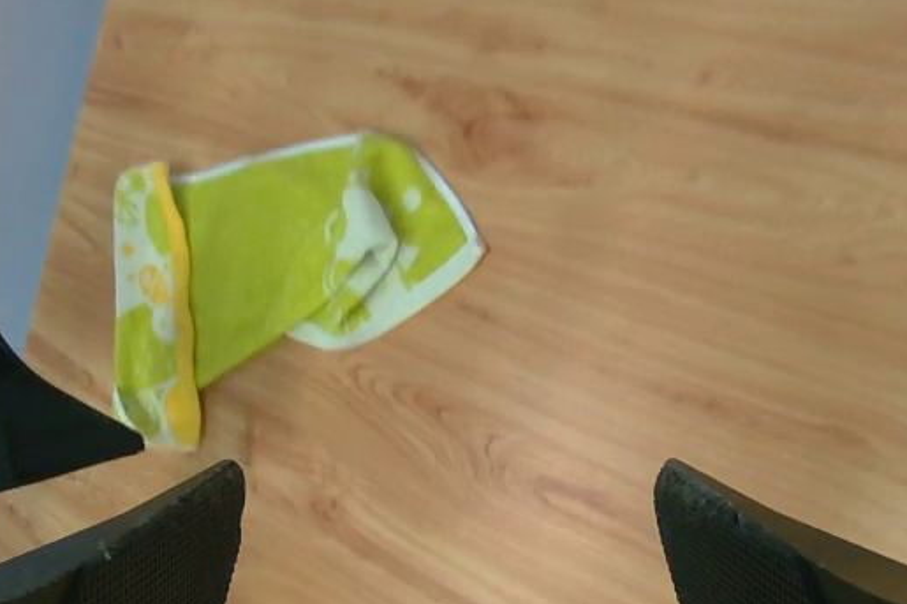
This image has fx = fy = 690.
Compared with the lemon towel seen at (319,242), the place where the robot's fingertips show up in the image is lower.
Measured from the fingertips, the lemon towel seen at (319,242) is 357mm away.
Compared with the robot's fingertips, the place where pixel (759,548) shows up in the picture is lower.
